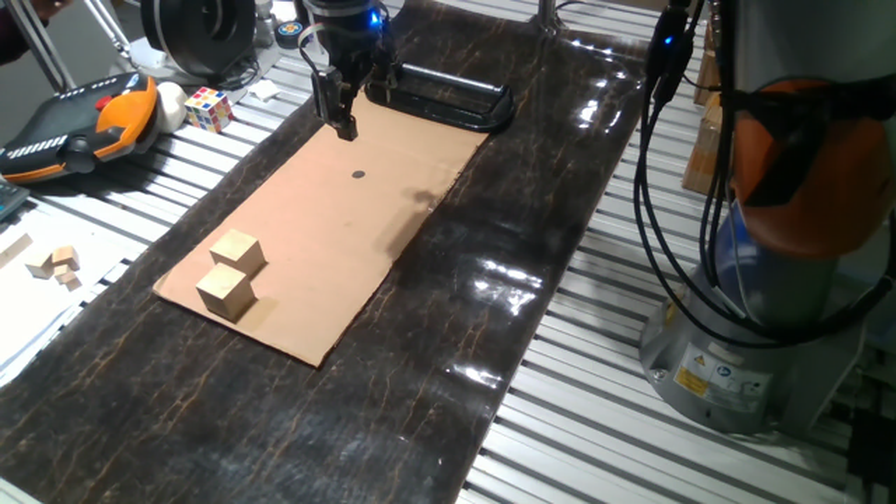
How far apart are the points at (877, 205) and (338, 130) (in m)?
0.566
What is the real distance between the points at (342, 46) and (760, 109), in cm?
44.6
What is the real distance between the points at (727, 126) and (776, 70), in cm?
5.7
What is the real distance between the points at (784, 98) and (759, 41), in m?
0.046
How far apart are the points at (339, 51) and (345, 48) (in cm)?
0.8
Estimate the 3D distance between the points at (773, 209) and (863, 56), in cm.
11.9
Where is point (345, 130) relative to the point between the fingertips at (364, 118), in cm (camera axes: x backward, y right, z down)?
4.5, -1.8, 2.5
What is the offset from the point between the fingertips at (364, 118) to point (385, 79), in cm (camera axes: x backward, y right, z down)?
0.5, 2.8, -5.0
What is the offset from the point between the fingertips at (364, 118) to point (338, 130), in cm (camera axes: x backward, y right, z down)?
4.5, -2.7, 2.5
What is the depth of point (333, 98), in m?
0.742
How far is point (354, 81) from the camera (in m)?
0.762
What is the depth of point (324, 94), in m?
0.742
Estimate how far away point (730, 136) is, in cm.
50.8
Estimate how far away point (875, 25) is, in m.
0.432
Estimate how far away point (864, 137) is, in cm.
45.4
